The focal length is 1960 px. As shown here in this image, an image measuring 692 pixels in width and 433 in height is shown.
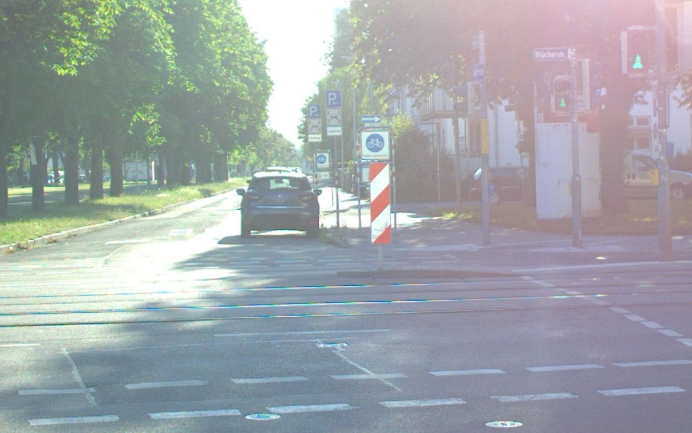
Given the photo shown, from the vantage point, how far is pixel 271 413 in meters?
11.7

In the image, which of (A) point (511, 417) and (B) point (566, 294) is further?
(B) point (566, 294)

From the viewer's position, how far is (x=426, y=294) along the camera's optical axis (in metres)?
20.8

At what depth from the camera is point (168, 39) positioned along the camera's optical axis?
6883 centimetres

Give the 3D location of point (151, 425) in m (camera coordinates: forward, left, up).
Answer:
(11.42, 1.13, -1.21)

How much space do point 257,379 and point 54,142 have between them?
57965 millimetres

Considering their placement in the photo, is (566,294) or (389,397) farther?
(566,294)

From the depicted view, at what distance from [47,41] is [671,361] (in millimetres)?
39771

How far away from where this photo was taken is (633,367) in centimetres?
1377

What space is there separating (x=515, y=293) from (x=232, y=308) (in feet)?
9.84

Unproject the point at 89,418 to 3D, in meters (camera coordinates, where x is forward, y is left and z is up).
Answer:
(11.87, 1.55, -1.21)

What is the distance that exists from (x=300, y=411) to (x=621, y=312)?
21.5 feet

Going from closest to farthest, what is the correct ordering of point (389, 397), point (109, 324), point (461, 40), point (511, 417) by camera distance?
point (511, 417), point (389, 397), point (109, 324), point (461, 40)

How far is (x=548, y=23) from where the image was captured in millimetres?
36928

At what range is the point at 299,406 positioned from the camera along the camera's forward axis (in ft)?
39.5

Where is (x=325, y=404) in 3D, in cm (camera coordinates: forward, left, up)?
(1224, 13, -116)

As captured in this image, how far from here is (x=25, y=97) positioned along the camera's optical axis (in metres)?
60.9

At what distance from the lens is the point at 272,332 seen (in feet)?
54.7

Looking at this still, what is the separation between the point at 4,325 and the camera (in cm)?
1776

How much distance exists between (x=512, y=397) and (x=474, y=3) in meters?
33.7

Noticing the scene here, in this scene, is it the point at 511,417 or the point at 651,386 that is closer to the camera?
the point at 511,417

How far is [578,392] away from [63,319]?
7.23m

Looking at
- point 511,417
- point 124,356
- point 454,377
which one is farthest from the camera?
point 124,356
